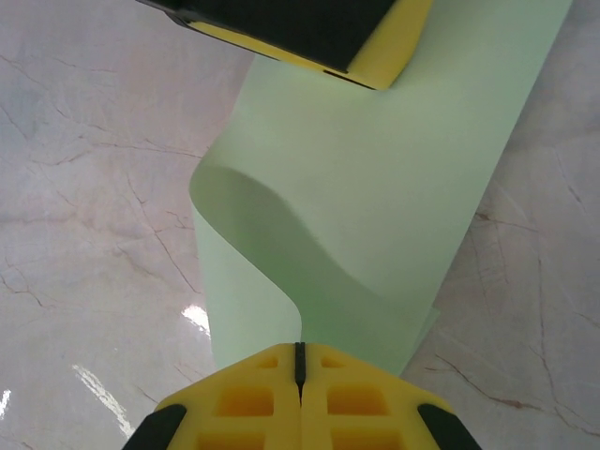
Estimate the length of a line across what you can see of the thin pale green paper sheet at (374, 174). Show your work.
Real size: about 9.2 cm
Edges: (233, 114), (471, 216)
Size in pixels = sqrt((471 - 233)^2 + (216 - 114)^2) = 259 px
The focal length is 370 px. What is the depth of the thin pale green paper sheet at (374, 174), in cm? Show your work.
Depth = focal length * real size / size in pixels = 370 * 9.2 / 259 = 13.1 cm
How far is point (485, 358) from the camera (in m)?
0.107
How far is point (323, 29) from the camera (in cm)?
7.7
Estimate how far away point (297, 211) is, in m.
0.131
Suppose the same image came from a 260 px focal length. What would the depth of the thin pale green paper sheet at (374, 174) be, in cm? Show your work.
Depth = focal length * real size / size in pixels = 260 * 9.2 / 259 = 9.2 cm
